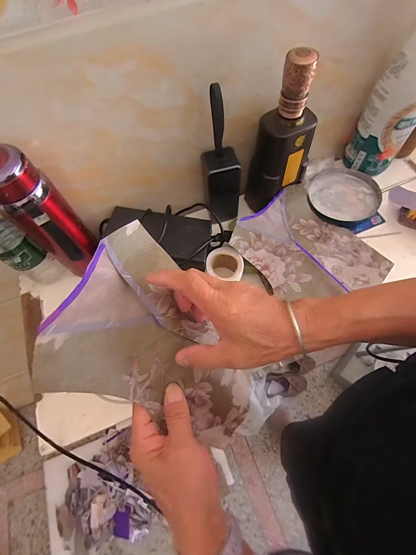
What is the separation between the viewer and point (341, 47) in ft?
1.23

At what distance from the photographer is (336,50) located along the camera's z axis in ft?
1.23

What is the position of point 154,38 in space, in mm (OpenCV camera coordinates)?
(-58, -259, 291)

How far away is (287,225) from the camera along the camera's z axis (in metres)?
0.48

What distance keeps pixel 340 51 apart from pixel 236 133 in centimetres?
17.4

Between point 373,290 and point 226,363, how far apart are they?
6.57 inches

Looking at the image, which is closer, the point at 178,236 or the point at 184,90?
the point at 184,90

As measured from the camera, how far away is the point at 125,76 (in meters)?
0.31

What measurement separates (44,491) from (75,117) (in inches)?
49.38

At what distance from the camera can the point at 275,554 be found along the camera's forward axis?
92.3cm

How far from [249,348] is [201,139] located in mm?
333

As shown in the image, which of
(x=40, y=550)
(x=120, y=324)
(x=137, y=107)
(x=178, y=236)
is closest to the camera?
(x=120, y=324)

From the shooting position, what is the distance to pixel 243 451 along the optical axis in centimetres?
107.0

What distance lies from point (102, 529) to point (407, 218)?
1.30 meters

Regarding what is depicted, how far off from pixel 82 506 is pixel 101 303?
1110 mm

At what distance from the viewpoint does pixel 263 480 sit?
3.367 ft

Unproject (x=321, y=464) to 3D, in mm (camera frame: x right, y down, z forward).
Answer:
(166, 275, 396)

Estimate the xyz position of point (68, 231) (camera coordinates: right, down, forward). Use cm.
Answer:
(-20.9, -6.9, 40.3)

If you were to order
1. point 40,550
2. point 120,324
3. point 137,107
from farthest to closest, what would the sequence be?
1. point 40,550
2. point 137,107
3. point 120,324

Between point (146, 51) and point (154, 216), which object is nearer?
point (146, 51)

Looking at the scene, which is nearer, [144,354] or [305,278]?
[144,354]

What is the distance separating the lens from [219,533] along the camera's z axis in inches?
9.37

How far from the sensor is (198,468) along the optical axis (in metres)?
0.24
